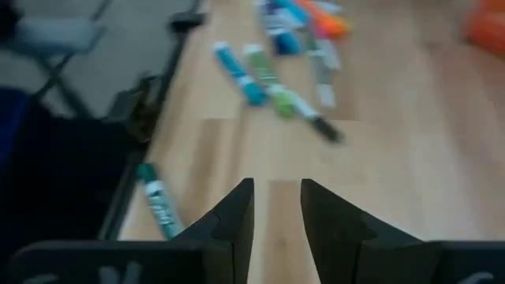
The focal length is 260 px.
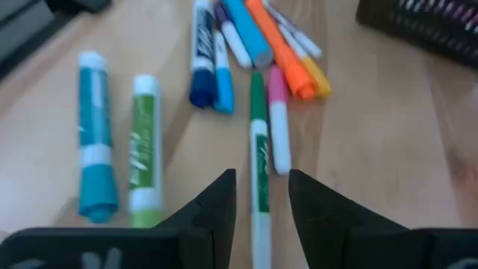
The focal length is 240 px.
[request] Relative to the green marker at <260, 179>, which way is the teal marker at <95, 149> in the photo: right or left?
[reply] left
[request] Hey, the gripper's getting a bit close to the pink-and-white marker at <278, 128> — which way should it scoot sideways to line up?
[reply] right
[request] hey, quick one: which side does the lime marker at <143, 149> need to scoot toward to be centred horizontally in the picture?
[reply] right
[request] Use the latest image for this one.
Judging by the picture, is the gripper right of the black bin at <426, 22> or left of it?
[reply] left
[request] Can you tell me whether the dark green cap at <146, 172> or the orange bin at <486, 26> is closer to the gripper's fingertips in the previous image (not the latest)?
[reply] the dark green cap
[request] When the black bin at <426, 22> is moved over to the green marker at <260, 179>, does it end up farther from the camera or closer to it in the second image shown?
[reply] closer
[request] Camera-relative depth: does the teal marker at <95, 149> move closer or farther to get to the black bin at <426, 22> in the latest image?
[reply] farther
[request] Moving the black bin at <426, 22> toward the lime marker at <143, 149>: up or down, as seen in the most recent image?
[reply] down
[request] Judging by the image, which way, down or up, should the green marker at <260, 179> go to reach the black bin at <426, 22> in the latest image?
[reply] up
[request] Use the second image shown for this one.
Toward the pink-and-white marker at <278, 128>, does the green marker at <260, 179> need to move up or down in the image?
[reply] up
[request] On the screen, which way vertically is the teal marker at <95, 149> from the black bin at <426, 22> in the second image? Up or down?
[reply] down
